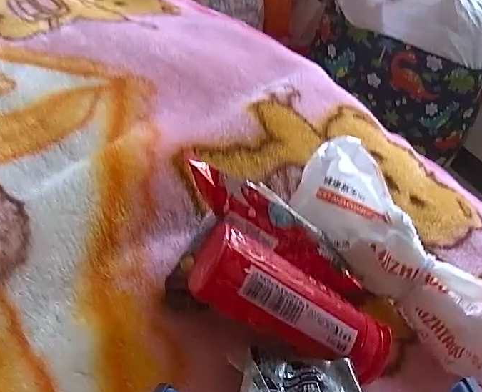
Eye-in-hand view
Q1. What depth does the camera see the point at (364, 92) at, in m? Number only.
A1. 1.131

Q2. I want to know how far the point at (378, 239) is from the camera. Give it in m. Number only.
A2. 0.212

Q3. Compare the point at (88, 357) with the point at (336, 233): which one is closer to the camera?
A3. point at (88, 357)

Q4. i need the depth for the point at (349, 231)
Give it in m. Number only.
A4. 0.214

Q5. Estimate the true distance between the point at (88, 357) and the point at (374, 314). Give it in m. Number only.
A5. 0.150

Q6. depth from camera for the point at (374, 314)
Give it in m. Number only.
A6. 0.223

